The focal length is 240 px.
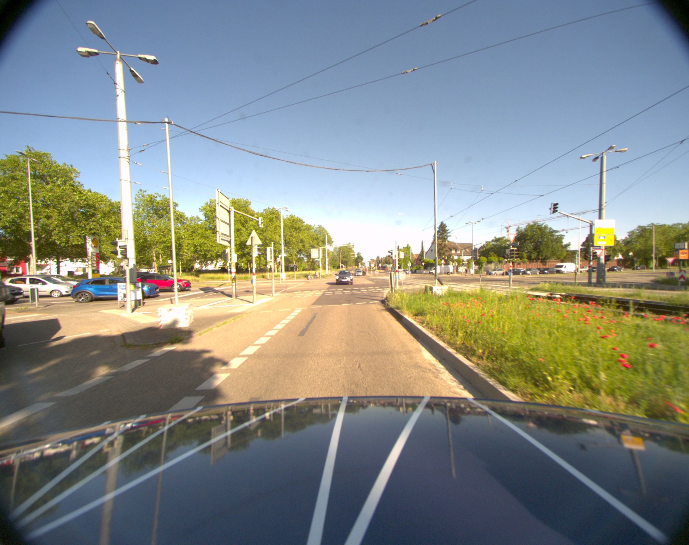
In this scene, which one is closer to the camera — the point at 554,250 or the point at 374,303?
the point at 374,303

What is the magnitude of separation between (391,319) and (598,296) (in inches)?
460

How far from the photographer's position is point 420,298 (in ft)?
30.6

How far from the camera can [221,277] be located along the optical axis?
51.2 meters

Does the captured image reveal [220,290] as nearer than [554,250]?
Yes

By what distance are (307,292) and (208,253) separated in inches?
1931

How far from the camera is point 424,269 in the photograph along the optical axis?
7298 cm

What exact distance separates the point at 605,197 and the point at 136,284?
125 feet

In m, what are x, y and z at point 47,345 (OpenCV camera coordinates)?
(-7.90, 1.86, 6.42)

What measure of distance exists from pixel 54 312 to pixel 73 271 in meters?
71.7

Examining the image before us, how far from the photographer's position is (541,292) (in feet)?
48.1

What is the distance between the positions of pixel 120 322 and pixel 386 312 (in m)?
10.1

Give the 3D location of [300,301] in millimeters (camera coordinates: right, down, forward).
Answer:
(-2570, 1479, 13600)

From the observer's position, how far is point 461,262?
6567 cm

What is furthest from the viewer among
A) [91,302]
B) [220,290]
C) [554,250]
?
[554,250]

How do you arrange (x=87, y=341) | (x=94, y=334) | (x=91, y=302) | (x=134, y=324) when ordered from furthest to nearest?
(x=91, y=302) → (x=134, y=324) → (x=94, y=334) → (x=87, y=341)

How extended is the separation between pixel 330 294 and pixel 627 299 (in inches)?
592

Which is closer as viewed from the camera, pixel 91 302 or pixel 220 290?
pixel 91 302

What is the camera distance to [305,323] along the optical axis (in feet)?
26.0

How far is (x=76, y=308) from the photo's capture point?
13.1m

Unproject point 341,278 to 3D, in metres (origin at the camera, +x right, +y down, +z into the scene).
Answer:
(-0.44, 0.32, 25.24)

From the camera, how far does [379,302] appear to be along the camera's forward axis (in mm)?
12076

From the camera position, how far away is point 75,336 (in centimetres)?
724
